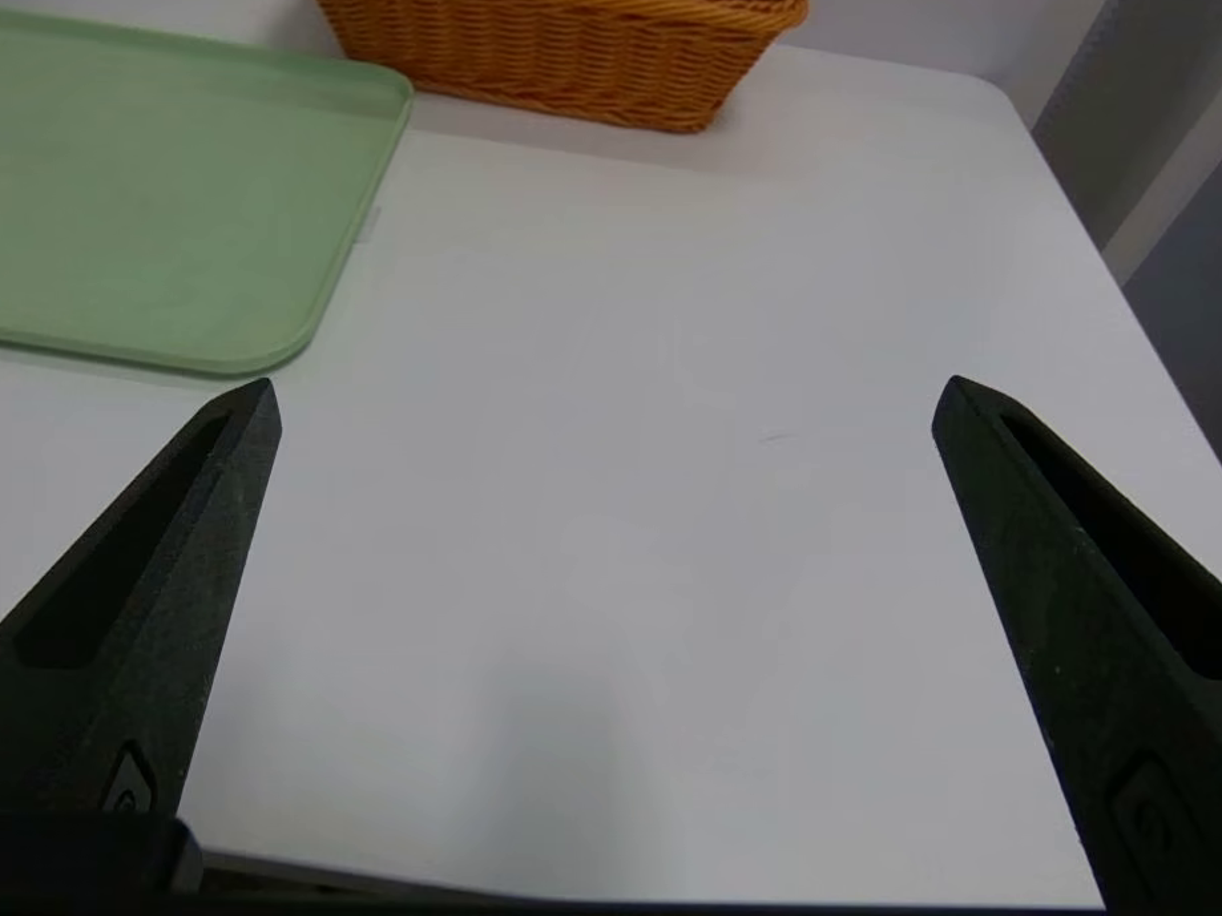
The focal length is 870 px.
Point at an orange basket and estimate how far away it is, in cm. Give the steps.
Location: (549, 25)
Edge pixels: (342, 46), (767, 46)
Apparent size = 767 - 342 = 425 px
True size ≈ 24.4 cm
Depth = focal length × true size / apparent size = 870 × 24.4 / 425 = 49.9 cm
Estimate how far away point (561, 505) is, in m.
0.32
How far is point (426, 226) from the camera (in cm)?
43.3
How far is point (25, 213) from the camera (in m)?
0.40
